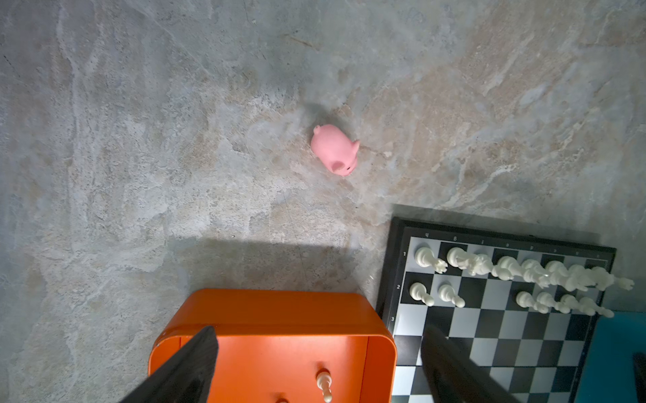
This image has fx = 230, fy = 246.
In this picture, the white pawn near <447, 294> is positioned, with respect to the orange tray near <288, 334>, to the right.
Since the white pawn won't move, the pink pig toy must go to the right in the image to meet it.
